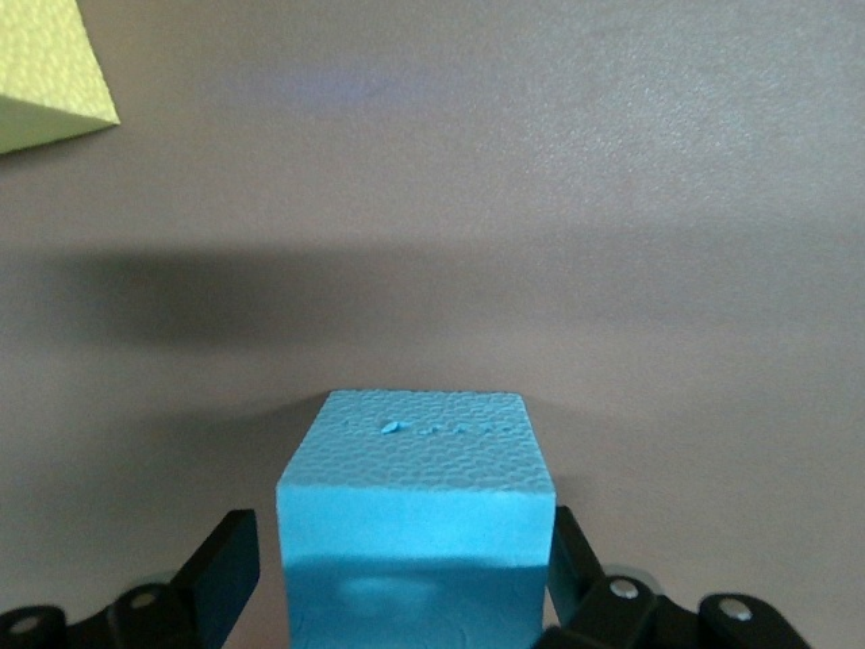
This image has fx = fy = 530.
how far is the blue block off the gripper centerline, left or right?
Answer: right 0.6 cm
